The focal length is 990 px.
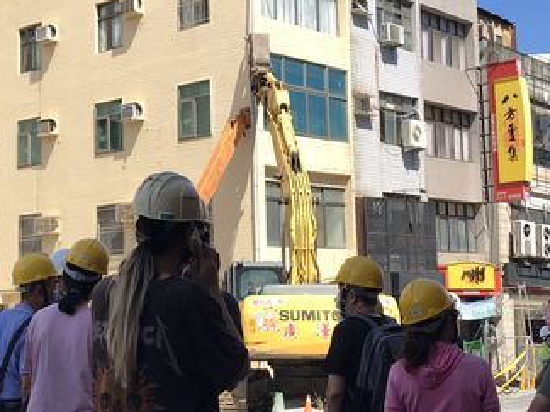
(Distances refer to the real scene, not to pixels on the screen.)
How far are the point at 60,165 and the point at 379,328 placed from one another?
87.3 feet

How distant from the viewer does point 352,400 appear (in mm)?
5403

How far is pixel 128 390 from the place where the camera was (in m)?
3.22

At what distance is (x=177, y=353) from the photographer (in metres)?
3.19

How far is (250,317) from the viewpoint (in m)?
20.9

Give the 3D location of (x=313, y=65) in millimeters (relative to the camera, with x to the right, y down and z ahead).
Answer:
(1088, -4035, 28373)

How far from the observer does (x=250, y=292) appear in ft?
76.3

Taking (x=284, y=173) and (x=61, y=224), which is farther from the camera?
(x=61, y=224)

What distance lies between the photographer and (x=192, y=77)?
27.8 metres

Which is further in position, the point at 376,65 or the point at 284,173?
the point at 376,65

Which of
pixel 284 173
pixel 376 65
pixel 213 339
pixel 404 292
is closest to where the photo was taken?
pixel 213 339

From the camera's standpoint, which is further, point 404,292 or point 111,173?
point 111,173

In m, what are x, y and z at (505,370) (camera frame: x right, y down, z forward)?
(6.71, 4.81, 29.68)

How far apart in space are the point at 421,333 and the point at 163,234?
1847 mm

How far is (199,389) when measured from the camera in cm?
324

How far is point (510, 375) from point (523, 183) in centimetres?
641

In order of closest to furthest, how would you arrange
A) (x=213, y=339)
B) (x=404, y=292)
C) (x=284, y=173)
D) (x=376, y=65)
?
(x=213, y=339) < (x=404, y=292) < (x=284, y=173) < (x=376, y=65)

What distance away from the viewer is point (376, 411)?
515cm

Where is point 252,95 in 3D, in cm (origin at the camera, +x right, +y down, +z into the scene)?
(-61, -293, 2619)

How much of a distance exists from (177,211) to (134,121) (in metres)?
25.8

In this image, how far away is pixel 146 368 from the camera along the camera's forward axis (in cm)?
322

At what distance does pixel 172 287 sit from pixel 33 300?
364 centimetres

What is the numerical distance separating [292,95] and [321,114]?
1181 mm
